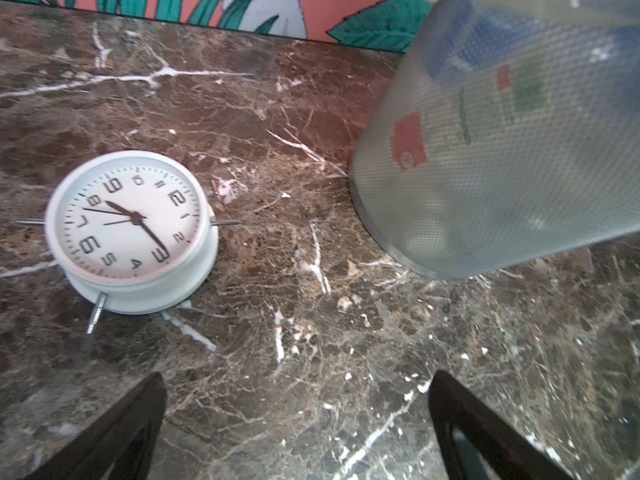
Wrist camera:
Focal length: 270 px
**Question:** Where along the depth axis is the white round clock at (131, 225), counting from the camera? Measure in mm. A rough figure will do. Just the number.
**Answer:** 183

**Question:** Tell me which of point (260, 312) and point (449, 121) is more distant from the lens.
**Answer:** point (260, 312)

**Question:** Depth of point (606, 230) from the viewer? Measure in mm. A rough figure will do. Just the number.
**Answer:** 199

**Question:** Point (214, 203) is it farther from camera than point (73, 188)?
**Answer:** yes

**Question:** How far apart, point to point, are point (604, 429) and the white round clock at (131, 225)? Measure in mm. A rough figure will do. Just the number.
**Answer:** 497

